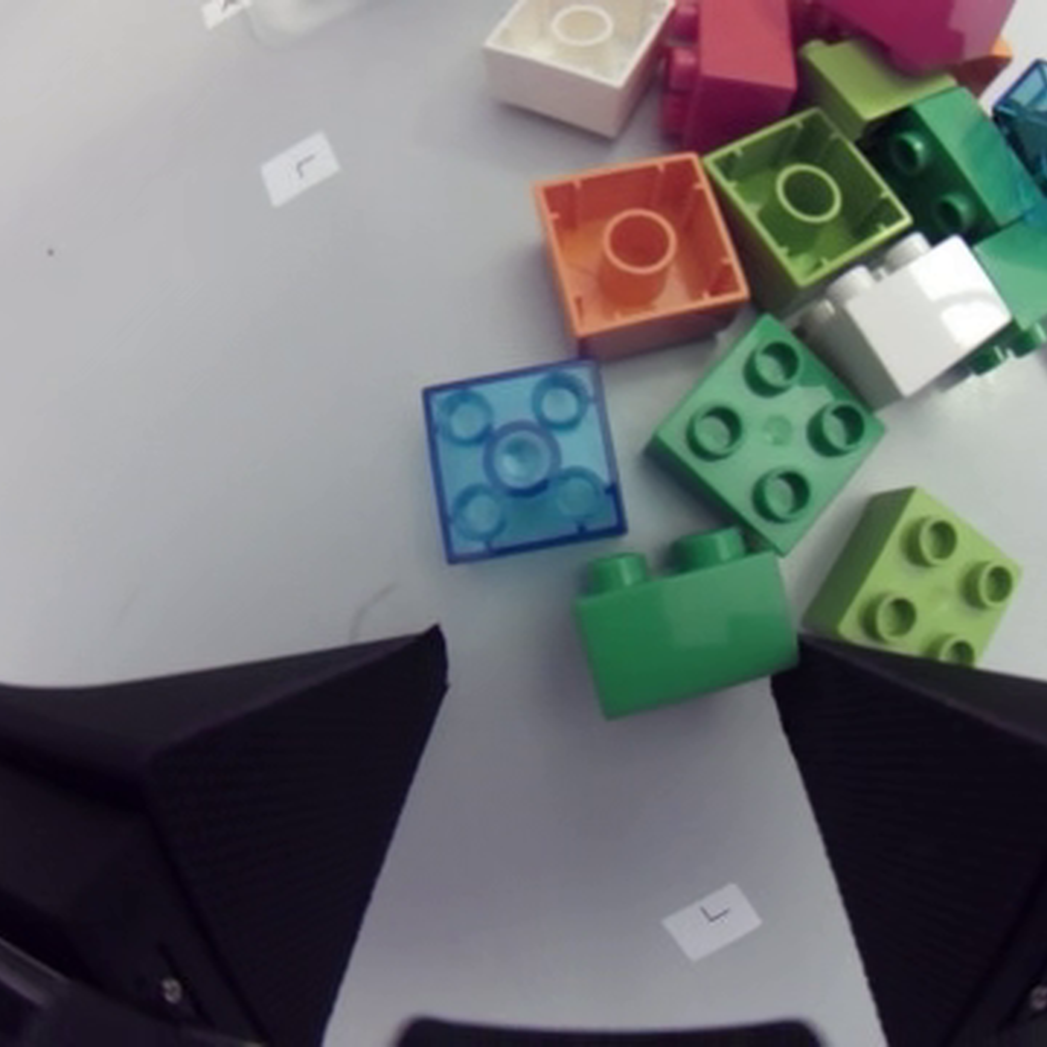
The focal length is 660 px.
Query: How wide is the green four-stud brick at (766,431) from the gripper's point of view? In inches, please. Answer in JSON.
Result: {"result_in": 1.3}
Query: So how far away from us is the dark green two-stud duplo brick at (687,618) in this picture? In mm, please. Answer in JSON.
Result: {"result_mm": 98}
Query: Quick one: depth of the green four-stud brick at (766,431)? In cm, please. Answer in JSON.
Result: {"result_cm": 11.2}
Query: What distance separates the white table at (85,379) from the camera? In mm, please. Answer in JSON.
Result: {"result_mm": 127}
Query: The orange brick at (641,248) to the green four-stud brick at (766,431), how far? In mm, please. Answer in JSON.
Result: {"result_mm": 42}
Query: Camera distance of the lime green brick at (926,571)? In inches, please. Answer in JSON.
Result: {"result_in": 4.4}
